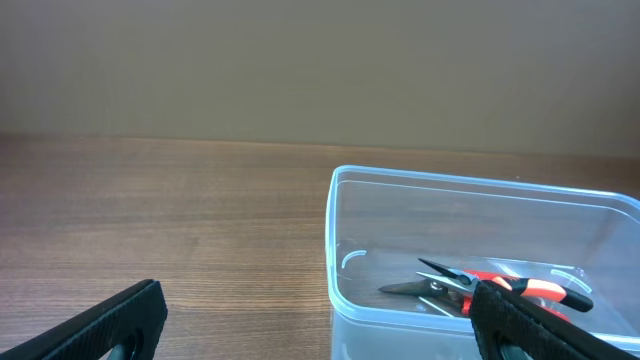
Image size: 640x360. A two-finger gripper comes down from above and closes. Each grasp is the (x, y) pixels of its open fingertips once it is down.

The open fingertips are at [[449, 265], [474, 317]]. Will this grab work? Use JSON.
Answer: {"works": true}

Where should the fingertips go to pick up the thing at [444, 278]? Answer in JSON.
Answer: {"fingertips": [[403, 283], [478, 279]]}

